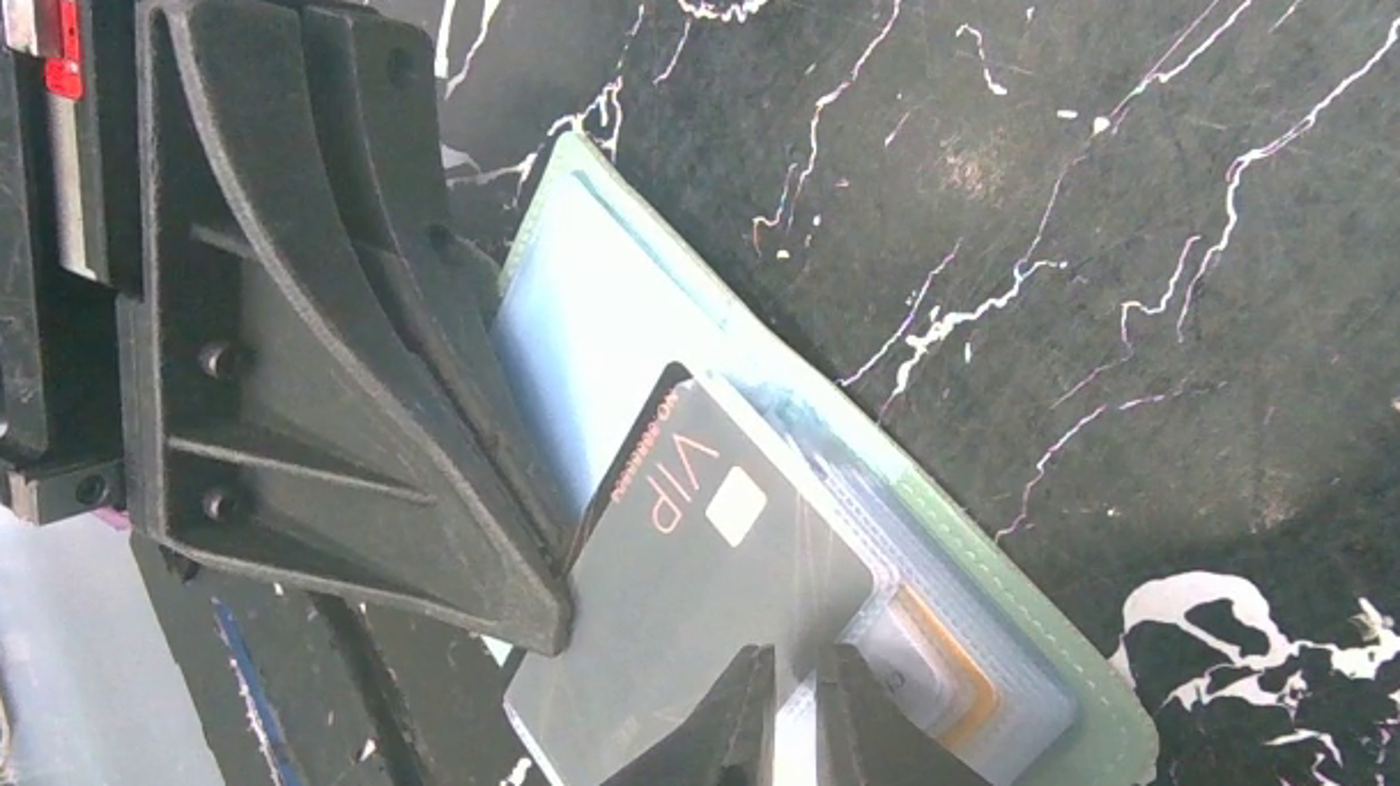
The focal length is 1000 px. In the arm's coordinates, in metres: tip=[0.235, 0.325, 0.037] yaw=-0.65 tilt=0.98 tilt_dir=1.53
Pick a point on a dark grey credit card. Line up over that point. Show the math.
Dark grey credit card: at (716, 571)
Where the gripper would land: (895, 633)
Gap right in the picture ≈ -0.023 m
Gap up in the picture ≈ 0.011 m
Picture right, in the arm's axes = (cos(yaw), sin(yaw)) = (cos(-0.65), sin(-0.65)) = (0.796, -0.605)
Picture up, in the arm's axes = (-sin(yaw), cos(yaw)) = (0.605, 0.796)
Move = gap right * picture right + gap up * picture up = -0.023 * (0.796, -0.605) + 0.011 * (0.605, 0.796) = (-0.012, 0.023) m
Goal = tip + move = (0.235, 0.325) + (-0.012, 0.023) = (0.223, 0.348) m
Length of the move = sqrt((-0.012)^2 + 0.023^2) = 0.026 m
Lined up to begin with (within 0.02 m)? 0.026 >= 0.02, so no
